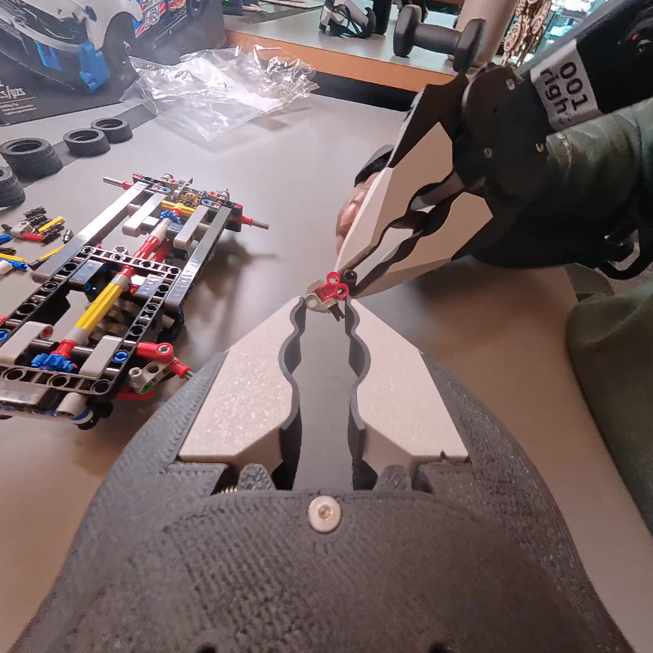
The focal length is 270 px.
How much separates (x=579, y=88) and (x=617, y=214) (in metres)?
0.203

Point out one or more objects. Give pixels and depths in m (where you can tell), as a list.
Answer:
- black pin (350,275): 0.151 m
- half-built chassis (116,282): 0.154 m
- crumpled clear bag (219,88)

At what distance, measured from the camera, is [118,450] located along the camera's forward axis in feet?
0.497

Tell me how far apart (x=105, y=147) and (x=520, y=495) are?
0.487 m

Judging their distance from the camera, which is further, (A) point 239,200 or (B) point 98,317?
(A) point 239,200

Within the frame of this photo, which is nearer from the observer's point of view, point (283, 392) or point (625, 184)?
point (283, 392)

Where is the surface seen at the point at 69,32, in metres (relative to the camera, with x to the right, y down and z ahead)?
(-0.330, -0.378, 0.352)

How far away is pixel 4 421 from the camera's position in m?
0.154

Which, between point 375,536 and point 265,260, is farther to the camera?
point 265,260

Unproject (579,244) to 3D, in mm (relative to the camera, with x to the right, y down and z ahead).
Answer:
(258, -83, 280)

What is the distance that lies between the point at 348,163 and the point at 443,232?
0.289 m

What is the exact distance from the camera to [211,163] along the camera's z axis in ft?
1.140

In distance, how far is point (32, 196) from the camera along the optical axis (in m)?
0.273

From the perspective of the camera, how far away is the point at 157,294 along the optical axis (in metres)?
0.160

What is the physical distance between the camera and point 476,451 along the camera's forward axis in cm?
6.5

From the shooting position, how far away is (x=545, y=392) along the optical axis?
0.654 feet

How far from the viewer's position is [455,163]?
0.561 ft

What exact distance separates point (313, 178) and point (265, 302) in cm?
21.4
